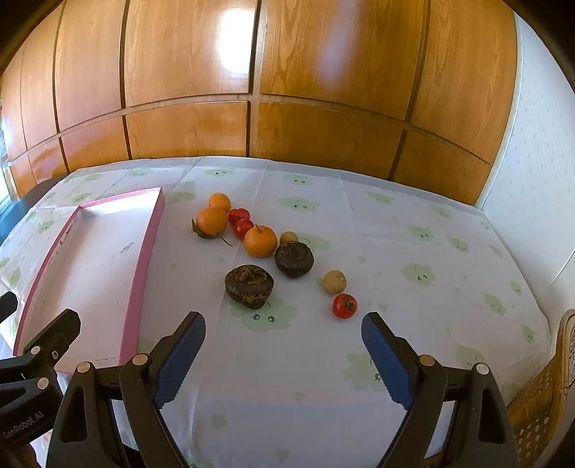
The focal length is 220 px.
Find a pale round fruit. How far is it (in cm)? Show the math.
Pixel: (334, 282)
Opposite edges: (322, 282), (346, 282)
Size in pixels = 346 - 322 = 24 px
Real size ≈ 2.7 cm
Distance from the camera = focal length · real size / size in pixels = 220 · 2.7 / 24 = 24.8 cm
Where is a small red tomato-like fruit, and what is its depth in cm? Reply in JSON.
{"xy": [344, 306], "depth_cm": 21.2}
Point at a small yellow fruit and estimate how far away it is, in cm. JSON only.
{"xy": [288, 236], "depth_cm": 28.3}
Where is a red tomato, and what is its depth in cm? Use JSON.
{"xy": [238, 213], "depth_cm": 30.2}
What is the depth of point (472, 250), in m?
0.355
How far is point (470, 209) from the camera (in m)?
0.520
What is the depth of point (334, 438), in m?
0.131
